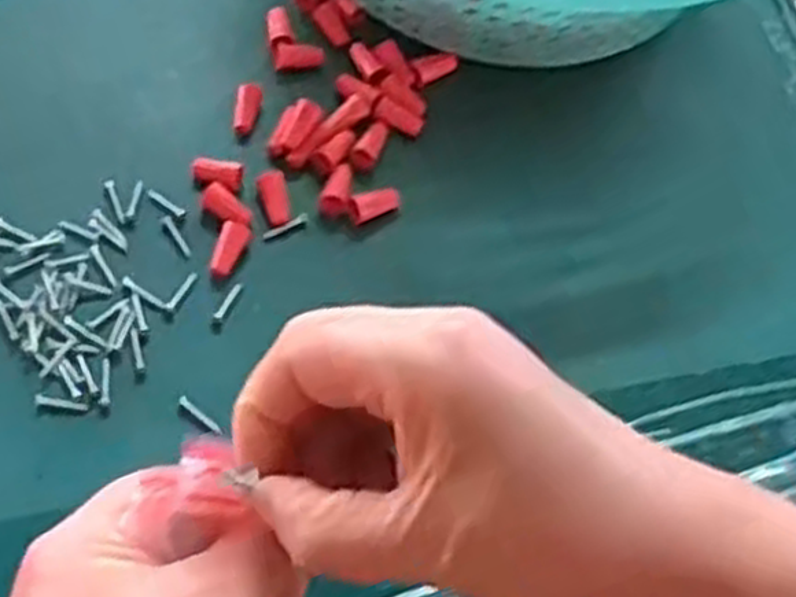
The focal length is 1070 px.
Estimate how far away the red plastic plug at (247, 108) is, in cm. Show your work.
Edge pixels: (251, 83), (243, 139)
Physical span ≈ 2.6 cm
Span in pixels = √((251 - 243)² + (139 - 83)²) = 57 px
Distance = focal length × physical span / span in pixels = 1070 × 2.6 / 57 = 48.8 cm
